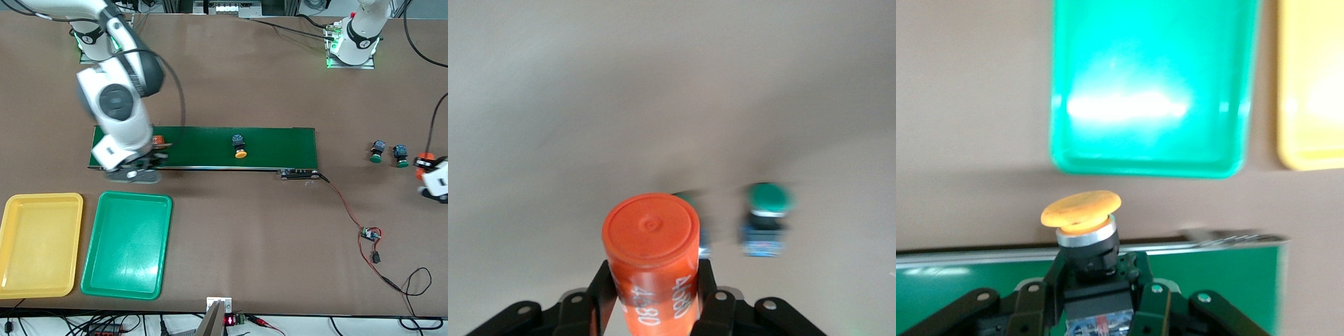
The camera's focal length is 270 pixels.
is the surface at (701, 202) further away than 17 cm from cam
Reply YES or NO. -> YES
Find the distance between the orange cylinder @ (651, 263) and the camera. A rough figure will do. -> 11 cm
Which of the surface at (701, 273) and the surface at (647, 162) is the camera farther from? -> the surface at (647, 162)
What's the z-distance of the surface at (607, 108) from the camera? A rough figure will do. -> 23 cm
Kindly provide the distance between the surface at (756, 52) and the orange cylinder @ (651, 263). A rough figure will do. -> 18 cm
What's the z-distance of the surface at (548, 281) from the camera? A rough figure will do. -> 35 cm
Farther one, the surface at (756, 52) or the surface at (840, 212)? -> the surface at (840, 212)
